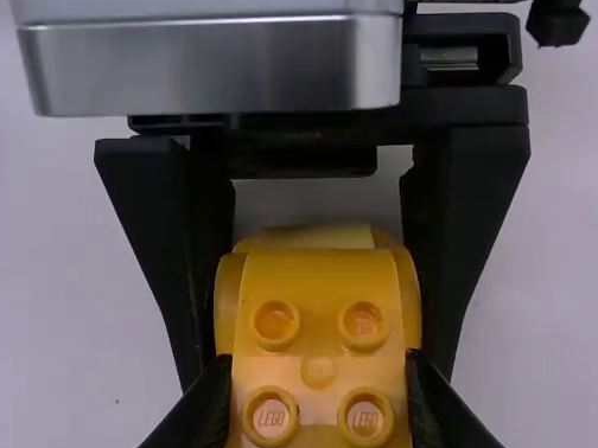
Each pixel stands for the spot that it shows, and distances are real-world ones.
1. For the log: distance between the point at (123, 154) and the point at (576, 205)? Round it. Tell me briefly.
Approximately 16 cm.
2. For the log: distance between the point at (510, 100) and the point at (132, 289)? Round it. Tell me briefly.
Approximately 13 cm.
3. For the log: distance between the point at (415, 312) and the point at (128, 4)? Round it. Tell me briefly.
Approximately 8 cm.
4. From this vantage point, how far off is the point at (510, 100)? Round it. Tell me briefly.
10 cm.
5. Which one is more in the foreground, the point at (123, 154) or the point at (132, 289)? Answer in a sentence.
That's the point at (123, 154).
